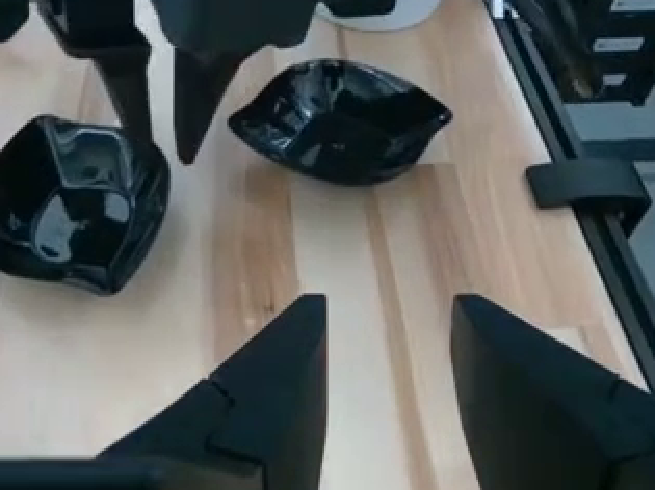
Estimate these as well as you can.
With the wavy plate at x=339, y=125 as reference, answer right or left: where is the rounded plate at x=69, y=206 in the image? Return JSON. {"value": "left"}
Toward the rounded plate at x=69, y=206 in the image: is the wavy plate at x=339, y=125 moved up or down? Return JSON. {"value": "down"}
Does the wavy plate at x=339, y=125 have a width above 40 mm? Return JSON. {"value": true}
